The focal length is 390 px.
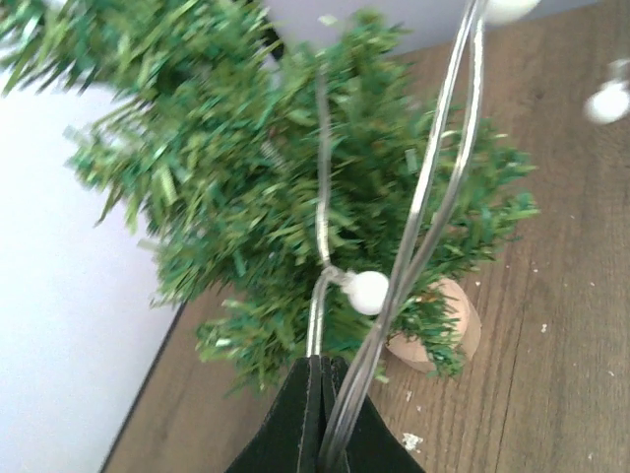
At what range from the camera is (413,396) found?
0.400 m

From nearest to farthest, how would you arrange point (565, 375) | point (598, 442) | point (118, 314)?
point (598, 442), point (565, 375), point (118, 314)

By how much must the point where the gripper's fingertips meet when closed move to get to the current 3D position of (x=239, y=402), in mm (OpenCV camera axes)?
(-107, 183, 420)

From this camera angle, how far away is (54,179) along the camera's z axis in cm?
55.0

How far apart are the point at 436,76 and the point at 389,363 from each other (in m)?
0.464

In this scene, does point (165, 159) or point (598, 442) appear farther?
point (598, 442)

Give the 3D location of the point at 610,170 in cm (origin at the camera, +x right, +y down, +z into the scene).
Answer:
(31.1, -7.3, 40.7)

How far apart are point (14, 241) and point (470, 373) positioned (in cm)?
59.4

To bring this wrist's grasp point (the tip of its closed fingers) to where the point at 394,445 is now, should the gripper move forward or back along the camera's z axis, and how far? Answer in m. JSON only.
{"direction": "back", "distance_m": 0.040}

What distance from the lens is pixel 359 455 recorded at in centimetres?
5.3

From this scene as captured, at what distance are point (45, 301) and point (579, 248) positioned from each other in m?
0.681

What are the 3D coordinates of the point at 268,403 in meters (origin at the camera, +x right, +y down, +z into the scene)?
(-0.065, 0.209, 0.490)

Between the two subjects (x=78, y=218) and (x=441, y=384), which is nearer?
(x=441, y=384)

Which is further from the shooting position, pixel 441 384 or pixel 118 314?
pixel 118 314

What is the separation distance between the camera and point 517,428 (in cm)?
34.0

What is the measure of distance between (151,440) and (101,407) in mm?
117

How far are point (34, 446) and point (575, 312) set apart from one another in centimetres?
71.1

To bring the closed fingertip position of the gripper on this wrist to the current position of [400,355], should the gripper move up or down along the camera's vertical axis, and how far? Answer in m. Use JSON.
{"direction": "down", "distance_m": 0.084}

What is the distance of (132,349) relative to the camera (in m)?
0.652

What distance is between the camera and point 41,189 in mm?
538

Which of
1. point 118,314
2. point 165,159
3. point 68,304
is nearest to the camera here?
point 165,159

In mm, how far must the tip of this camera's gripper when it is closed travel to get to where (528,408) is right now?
331

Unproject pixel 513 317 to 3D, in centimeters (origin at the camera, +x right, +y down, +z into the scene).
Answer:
(19.6, 7.9, 38.7)

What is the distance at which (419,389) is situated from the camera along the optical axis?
40.0 centimetres

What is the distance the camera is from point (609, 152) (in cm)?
41.7

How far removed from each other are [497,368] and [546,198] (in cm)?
19.8

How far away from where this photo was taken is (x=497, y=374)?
0.368 metres
